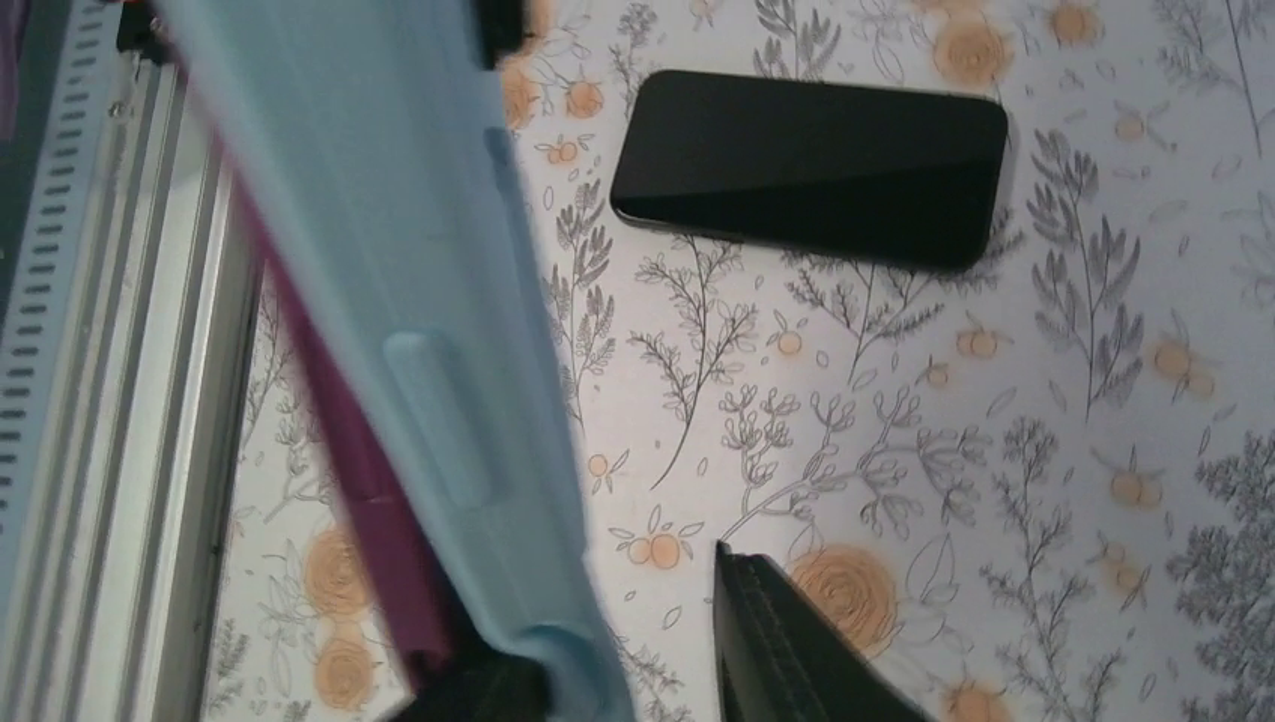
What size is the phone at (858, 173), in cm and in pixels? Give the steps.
True span ≈ 14.7 cm
Opposite edges: (623, 147), (996, 189)
Span in pixels = sqrt((996 - 623)^2 + (189 - 147)^2) = 375 px
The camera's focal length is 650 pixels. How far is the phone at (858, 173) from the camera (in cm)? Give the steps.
Depth = focal length * true span / span in pixels = 650 * 14.7 / 375 = 25.5 cm
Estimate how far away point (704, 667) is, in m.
0.237
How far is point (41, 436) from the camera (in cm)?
31.5
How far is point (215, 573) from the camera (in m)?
0.288
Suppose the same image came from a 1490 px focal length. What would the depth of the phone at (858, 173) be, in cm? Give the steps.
Depth = focal length * true span / span in pixels = 1490 * 14.7 / 375 = 58.4 cm
